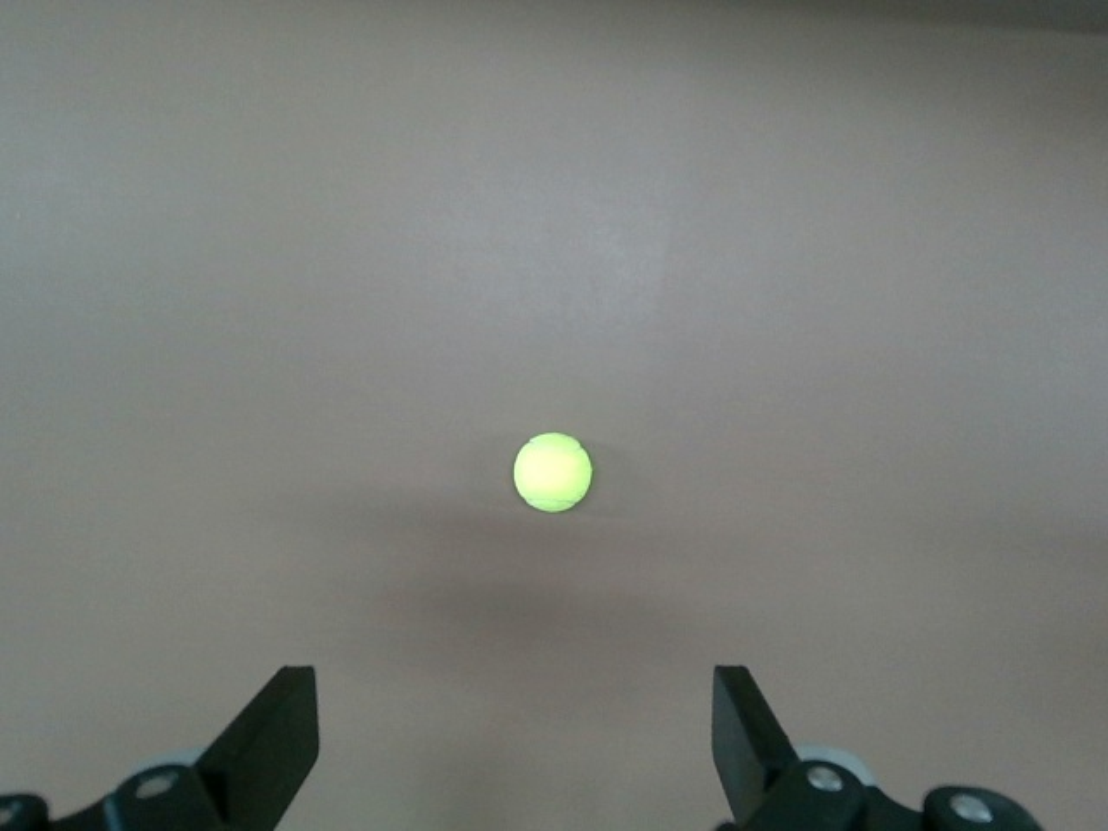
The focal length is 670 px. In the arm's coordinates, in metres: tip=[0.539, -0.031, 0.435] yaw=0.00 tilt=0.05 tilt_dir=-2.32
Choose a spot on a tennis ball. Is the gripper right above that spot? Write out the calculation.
Tennis ball: at (551, 471)
Spot straight below the gripper: (562, 439)
Error right in the picture ≈ -0.009 m
Error up in the picture ≈ -0.024 m
Picture right, in the arm's axes = (cos(yaw), sin(yaw)) = (cos(0.00), sin(0.00)) = (1.000, 0.000)
Picture up, in the arm's axes = (-sin(yaw), cos(yaw)) = (0.000, 1.000)
Move = error right × picture right + error up × picture up = -0.009 × (1.000, 0.000) + (-0.024) × (0.000, 1.000) = (-0.009, -0.024) m
Goal = tip + move = (0.539, -0.031) + (-0.009, -0.024) = (0.530, -0.055) m
Length of the move = √((-0.009)² + (-0.024)²) = 0.026 m
Lined up (within 0.02 m)? 0.026 ≥ 0.02, so no
